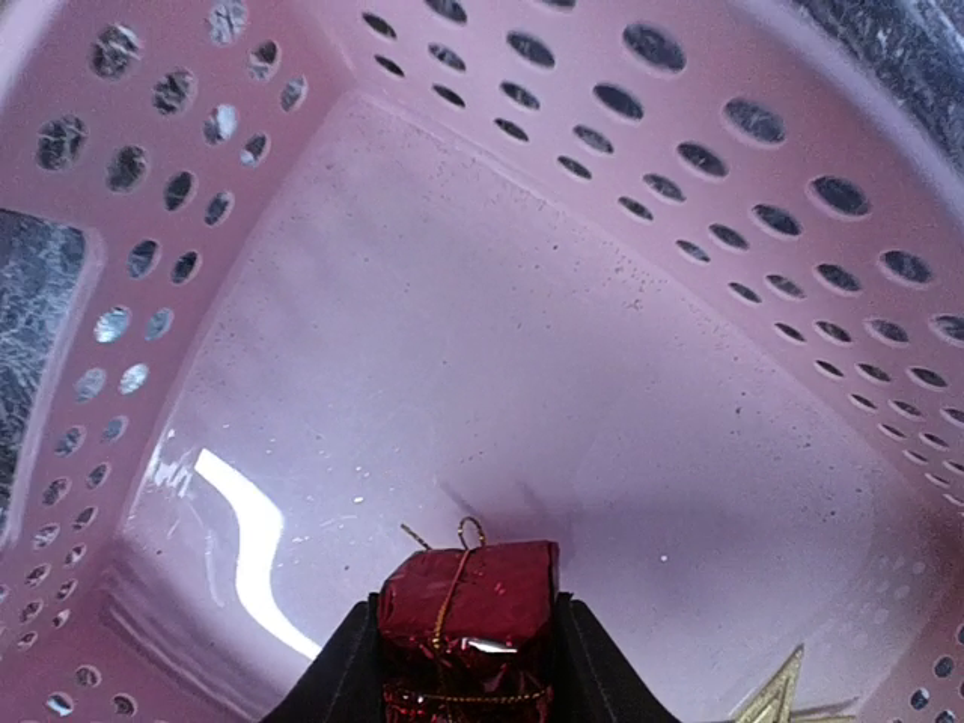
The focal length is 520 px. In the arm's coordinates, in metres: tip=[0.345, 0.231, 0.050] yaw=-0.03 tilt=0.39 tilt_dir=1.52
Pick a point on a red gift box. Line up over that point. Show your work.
Red gift box: at (467, 610)
Where the gripper would land: (470, 624)
Error right in the picture: about -0.001 m
Error up in the picture: about 0.009 m
Picture right, in the arm's axes = (cos(yaw), sin(yaw)) = (cos(-0.03), sin(-0.03)) = (1.000, -0.030)
Picture up, in the arm's axes = (-sin(yaw), cos(yaw)) = (0.030, 1.000)
Move = error right * picture right + error up * picture up = -0.001 * (1.000, -0.030) + 0.009 * (0.030, 1.000) = (-0.001, 0.009) m
Goal = tip + move = (0.345, 0.231) + (-0.001, 0.009) = (0.344, 0.240) m
Length of the move = sqrt((-0.001)^2 + 0.009^2) = 0.009 m
Lined up to begin with (within 0.02 m)? 0.009 < 0.02, so yes
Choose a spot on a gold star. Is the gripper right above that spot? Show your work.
Gold star: at (784, 696)
Where the gripper would land: (470, 624)
Error right in the picture: about 0.109 m
Error up in the picture: about -0.066 m
Picture right, in the arm's axes = (cos(yaw), sin(yaw)) = (cos(-0.03), sin(-0.03)) = (1.000, -0.030)
Picture up, in the arm's axes = (-sin(yaw), cos(yaw)) = (0.030, 1.000)
Move = error right * picture right + error up * picture up = 0.109 * (1.000, -0.030) + (-0.066) * (0.030, 1.000) = (0.107, -0.069) m
Goal = tip + move = (0.345, 0.231) + (0.107, -0.069) = (0.452, 0.162) m
Length of the move = sqrt(0.107^2 + (-0.069)^2) = 0.127 m
Lined up (within 0.02 m)? 0.127 >= 0.02, so no
